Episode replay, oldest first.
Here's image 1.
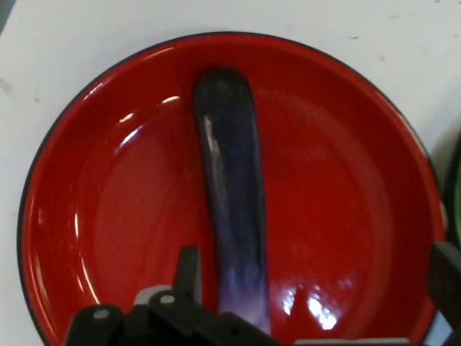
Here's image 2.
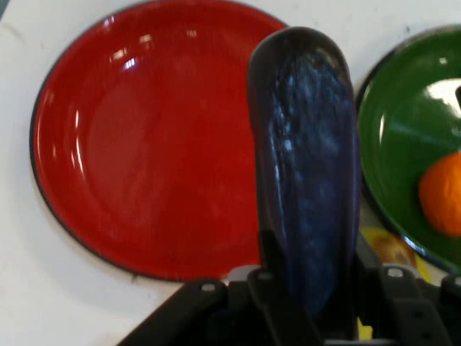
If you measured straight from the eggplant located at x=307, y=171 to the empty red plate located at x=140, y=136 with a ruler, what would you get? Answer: The empty red plate located at x=140, y=136 lies at a distance from the eggplant located at x=307, y=171 of about 0.286 m.
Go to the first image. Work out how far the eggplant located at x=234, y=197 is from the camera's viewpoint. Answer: The range from the camera to the eggplant located at x=234, y=197 is 0.293 m.
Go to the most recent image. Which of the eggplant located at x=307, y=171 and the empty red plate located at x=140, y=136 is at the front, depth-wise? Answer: Between the empty red plate located at x=140, y=136 and the eggplant located at x=307, y=171, the nearer to the camera turns out to be the eggplant.
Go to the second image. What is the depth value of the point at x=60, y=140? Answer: Along the camera's viewing axis, the point at x=60, y=140 is 0.403 m out.
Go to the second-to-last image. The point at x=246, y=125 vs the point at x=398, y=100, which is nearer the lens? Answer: Comparing how far the point at x=246, y=125 and the point at x=398, y=100 are from the camera, the nearer is the point at x=246, y=125.
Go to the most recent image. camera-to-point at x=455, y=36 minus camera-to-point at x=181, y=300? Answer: With the point at x=181, y=300 set to zero depth, the point at x=455, y=36 sits at 0.314 m.
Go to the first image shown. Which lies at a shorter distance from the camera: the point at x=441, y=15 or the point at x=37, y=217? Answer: Comparing how far the point at x=441, y=15 and the point at x=37, y=217 are from the camera, the nearer is the point at x=37, y=217.
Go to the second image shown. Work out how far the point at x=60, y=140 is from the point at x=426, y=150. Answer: The segment joining the point at x=60, y=140 and the point at x=426, y=150 has a length of 0.299 m.
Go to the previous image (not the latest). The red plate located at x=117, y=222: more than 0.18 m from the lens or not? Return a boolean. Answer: true
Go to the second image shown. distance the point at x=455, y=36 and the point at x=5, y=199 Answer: The real-world distance between the point at x=455, y=36 and the point at x=5, y=199 is approximately 0.394 m.
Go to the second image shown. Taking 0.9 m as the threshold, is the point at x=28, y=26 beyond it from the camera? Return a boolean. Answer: false
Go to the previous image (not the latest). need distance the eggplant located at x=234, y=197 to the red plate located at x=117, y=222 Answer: Straight-line distance, the eggplant located at x=234, y=197 to the red plate located at x=117, y=222: 0.081 m.
